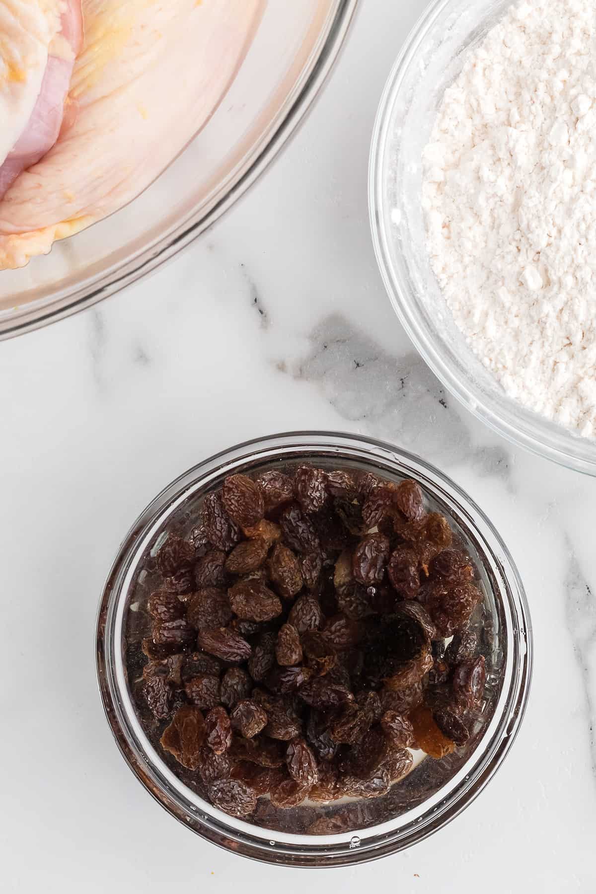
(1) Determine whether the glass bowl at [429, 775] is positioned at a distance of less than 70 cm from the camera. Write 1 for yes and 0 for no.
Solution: 1
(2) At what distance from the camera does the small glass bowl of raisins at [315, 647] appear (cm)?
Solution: 27.5 cm.
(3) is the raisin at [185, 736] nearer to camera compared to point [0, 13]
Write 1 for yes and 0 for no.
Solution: 0
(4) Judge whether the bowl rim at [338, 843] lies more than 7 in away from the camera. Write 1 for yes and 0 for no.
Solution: 1
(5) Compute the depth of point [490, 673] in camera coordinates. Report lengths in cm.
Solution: 28.8 cm.
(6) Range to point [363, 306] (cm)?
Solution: 30.9 cm.
